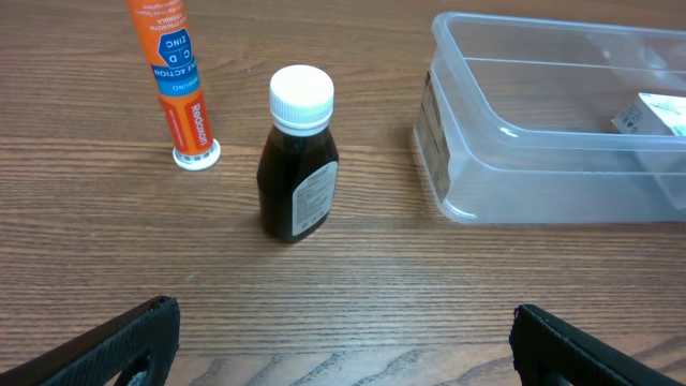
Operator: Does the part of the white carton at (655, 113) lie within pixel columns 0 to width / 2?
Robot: no
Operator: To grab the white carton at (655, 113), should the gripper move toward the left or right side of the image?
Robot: right
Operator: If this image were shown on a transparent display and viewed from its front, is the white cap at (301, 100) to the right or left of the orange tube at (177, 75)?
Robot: right
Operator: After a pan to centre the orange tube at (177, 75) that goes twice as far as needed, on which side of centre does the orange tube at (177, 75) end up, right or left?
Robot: right
